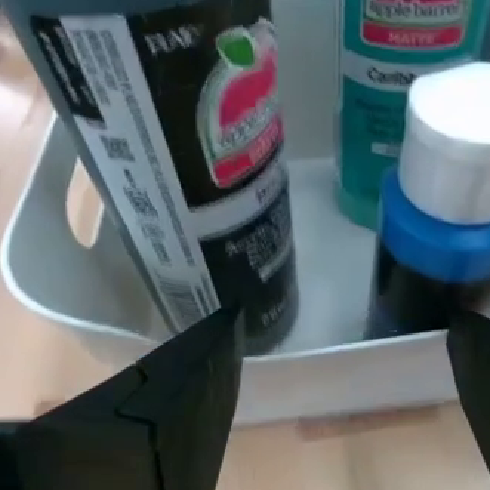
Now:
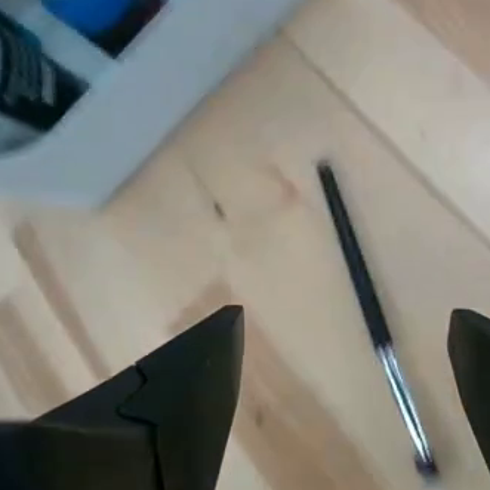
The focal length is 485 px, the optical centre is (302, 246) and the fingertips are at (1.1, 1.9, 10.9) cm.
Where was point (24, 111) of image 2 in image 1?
[227, 270]
